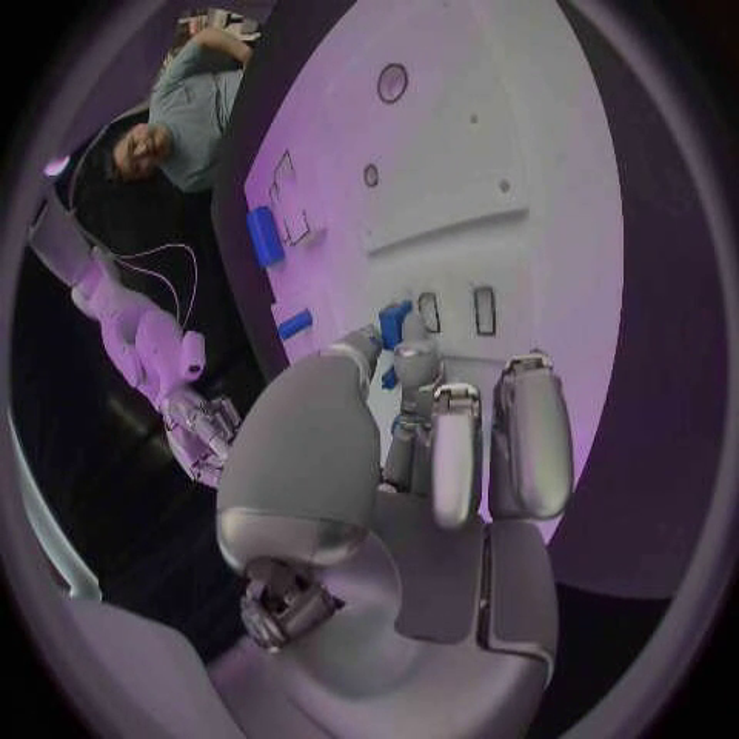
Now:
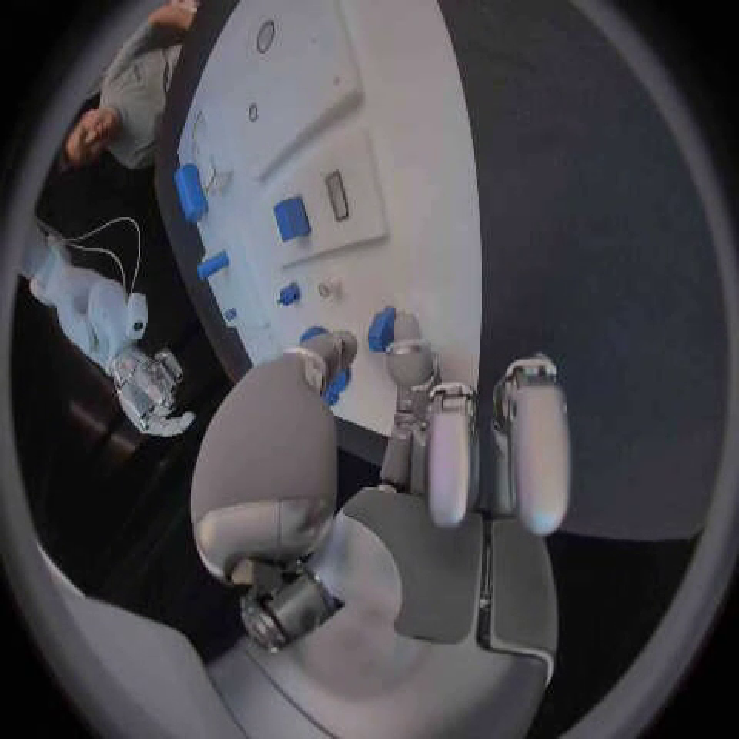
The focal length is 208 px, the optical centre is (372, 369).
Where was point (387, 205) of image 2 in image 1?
[533, 333]
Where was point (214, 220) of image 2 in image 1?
[294, 275]
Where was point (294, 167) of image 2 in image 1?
[426, 256]
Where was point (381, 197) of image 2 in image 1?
[529, 325]
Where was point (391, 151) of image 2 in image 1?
[547, 283]
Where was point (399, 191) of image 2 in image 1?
[548, 324]
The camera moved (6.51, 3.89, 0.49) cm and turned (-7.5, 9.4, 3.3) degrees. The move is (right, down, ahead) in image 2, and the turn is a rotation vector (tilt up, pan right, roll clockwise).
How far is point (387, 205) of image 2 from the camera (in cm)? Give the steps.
Same point in image 1: (533, 333)
Lens distortion: too large to triangulate
Depth by eye ≈ 10.3 cm
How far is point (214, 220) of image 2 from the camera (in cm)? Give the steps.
Same point in image 1: (294, 275)
Lens distortion: too large to triangulate
Depth by eye ≈ 19.5 cm
